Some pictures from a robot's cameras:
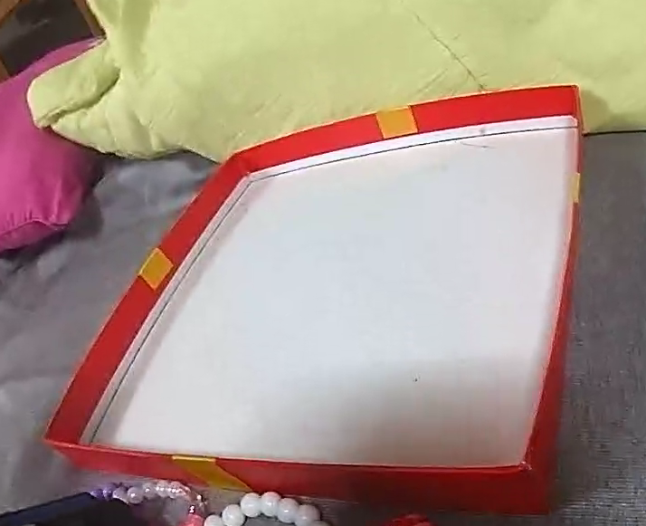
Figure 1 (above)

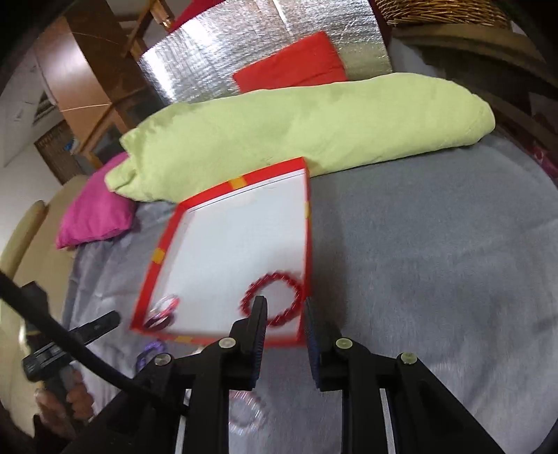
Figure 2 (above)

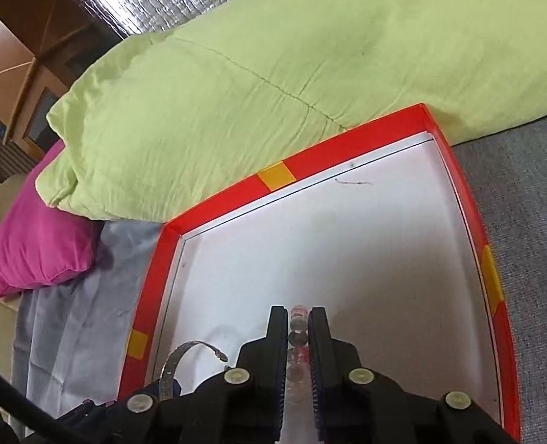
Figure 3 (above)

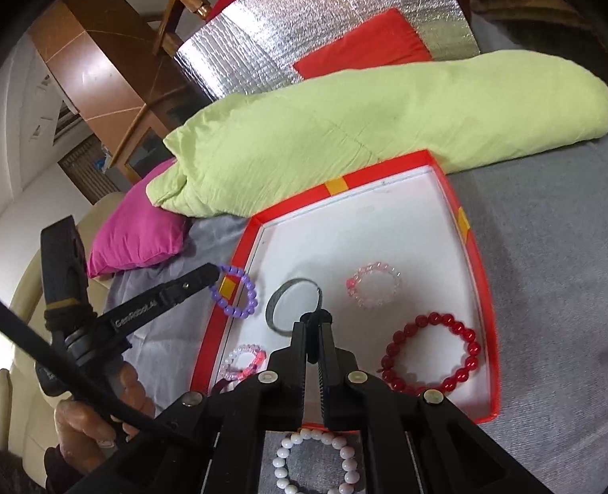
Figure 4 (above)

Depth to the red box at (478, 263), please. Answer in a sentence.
The red box at (478, 263) lies at roughly 5.0 inches from the camera.

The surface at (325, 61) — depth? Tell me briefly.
The depth of the surface at (325, 61) is 23.7 inches.

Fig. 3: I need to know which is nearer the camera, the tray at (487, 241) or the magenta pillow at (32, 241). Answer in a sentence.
In the depth comparison of the tray at (487, 241) and the magenta pillow at (32, 241), the closer one is the tray.

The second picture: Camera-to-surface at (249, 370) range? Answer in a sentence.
The surface at (249, 370) has a depth from the camera of 2.7 inches.

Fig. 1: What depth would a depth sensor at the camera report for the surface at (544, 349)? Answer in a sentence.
In camera coordinates, the surface at (544, 349) has a depth of 7.5 inches.

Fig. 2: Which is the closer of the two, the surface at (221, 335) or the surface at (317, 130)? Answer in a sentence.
Between the surface at (221, 335) and the surface at (317, 130), the one closer to the camera is the surface at (221, 335).

